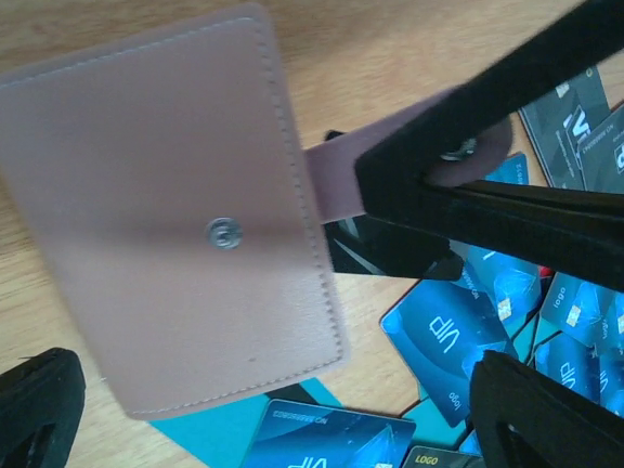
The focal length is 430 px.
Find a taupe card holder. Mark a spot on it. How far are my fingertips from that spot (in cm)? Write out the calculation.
Where the fingertips would meet: pixel (276, 374), depth ≈ 9.5 cm
Taupe card holder: pixel (148, 154), depth ≈ 10.4 cm
Forward = object depth − fingertip depth = 10.4 − 9.5 = 0.9 cm
Right of the fingertips ≈ -3.1 cm
Down from the fingertips ≈ -5.1 cm
Distance = √(forward² + right² + down²) = √(0.9² + (-3.1)² + (-5.1)²) = 6.0 cm
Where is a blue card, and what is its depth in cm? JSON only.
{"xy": [307, 444], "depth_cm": 18.1}
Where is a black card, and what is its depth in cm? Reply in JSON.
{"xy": [560, 119], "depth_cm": 20.4}
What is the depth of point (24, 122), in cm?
10.2
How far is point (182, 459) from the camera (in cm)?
15.9
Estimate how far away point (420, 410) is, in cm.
20.7
